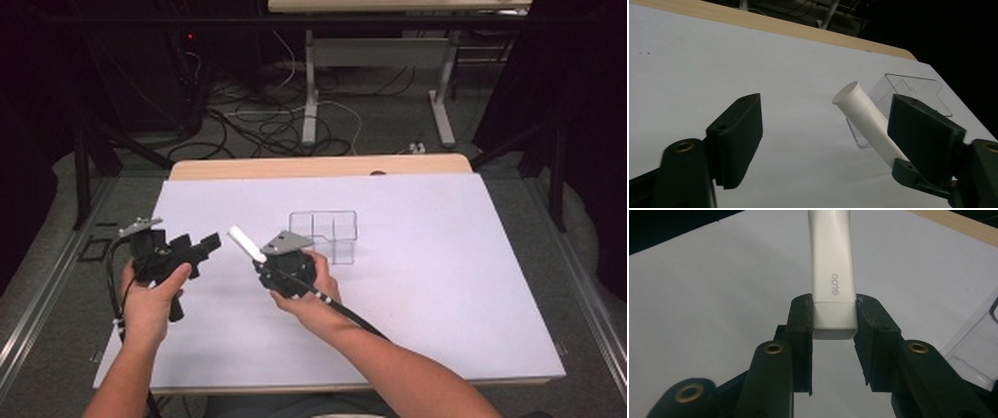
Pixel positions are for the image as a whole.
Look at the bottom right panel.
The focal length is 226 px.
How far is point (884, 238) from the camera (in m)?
0.32
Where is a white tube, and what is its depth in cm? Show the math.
Pixel: (832, 258)
Endpoints: (812, 258), (851, 256)
Size in the image = sqrt((851 - 812)^2 + (258 - 256)^2) = 39 px
Real size ≈ 1.6 cm
Distance from the camera = focal length * real size / size in the image = 226 * 1.6 / 39 = 9.3 cm
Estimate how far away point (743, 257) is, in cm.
28.9
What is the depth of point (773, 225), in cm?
34.5
